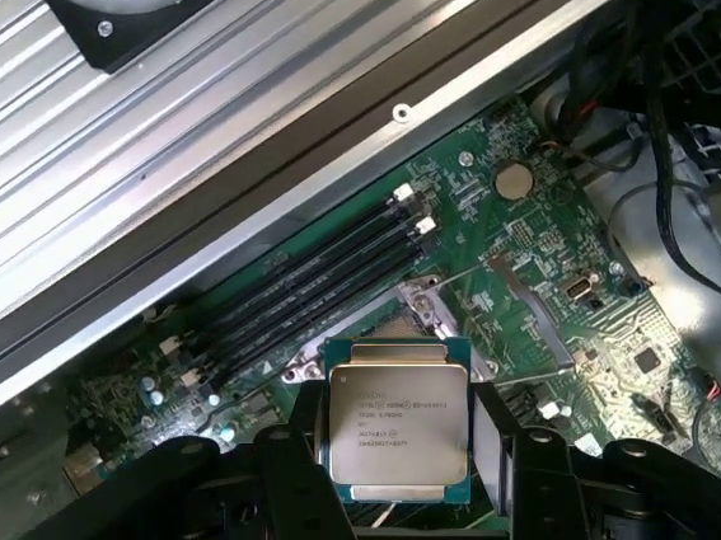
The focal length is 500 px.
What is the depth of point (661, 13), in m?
0.229
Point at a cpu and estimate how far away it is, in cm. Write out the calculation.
Location: (396, 427)
Edge pixels: (397, 341), (397, 501)
Apparent span = 501 - 341 = 160 px
Actual span ≈ 4.2 cm
Distance = focal length · actual span / apparent span = 500 · 4.2 / 160 = 13.1 cm
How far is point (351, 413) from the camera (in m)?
0.135
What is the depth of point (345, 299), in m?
0.274
